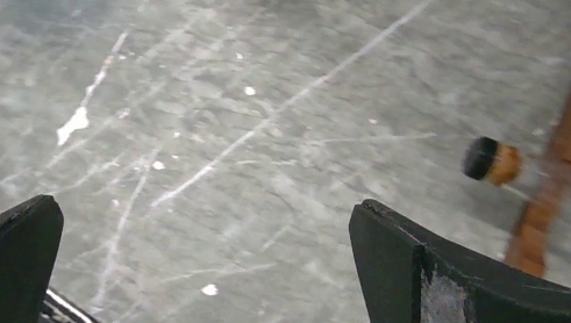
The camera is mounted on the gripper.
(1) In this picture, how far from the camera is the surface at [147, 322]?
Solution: about 39.4 cm
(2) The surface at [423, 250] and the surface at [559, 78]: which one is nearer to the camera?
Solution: the surface at [423, 250]
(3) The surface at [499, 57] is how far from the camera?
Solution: about 39.5 cm
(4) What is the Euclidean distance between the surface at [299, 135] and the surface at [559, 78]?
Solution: about 19.4 cm
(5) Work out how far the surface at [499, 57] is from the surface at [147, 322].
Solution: about 33.9 cm
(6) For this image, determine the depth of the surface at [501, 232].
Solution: about 38.7 cm
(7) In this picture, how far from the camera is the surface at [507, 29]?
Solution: about 39.6 cm
